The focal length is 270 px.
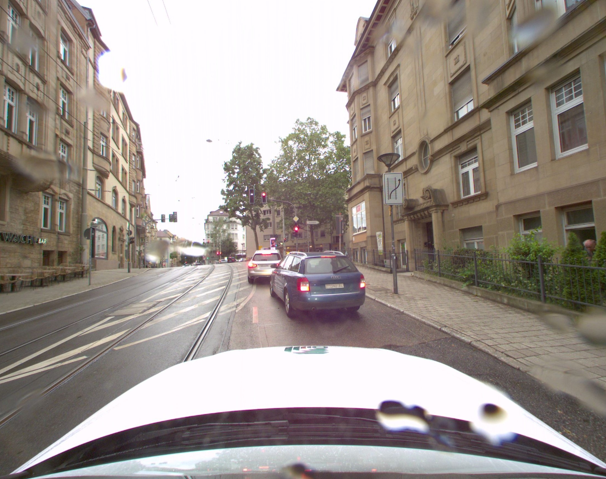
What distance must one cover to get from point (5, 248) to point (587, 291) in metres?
19.8

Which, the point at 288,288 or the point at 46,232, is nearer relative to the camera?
the point at 288,288

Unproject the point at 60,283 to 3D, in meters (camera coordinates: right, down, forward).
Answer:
(-12.71, 2.27, 13.96)

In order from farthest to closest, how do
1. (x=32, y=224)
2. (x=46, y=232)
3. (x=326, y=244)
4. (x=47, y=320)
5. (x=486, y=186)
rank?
(x=326, y=244) → (x=46, y=232) → (x=32, y=224) → (x=486, y=186) → (x=47, y=320)

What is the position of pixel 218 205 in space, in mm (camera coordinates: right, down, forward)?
(-17281, -6843, 55115)

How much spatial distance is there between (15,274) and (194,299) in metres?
9.46

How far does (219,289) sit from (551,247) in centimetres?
977

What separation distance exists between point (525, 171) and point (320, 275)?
6893 mm

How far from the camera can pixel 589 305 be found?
184 inches

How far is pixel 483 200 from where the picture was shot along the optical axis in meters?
10.3

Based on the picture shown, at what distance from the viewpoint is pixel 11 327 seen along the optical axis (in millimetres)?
5975

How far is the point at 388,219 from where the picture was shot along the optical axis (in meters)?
17.5

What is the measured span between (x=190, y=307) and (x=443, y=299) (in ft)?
22.3

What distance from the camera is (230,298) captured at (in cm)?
817

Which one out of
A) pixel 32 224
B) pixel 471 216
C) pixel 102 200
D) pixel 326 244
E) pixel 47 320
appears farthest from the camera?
pixel 326 244

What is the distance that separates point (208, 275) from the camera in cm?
1681

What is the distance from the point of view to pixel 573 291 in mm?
4856

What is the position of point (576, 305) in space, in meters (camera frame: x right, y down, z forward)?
(5.06, 1.21, 4.93)

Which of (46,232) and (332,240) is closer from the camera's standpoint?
(46,232)

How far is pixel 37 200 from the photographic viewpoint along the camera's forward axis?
556 inches

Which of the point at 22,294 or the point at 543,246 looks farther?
the point at 22,294

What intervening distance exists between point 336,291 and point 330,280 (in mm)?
266

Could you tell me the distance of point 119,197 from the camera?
27.7 meters
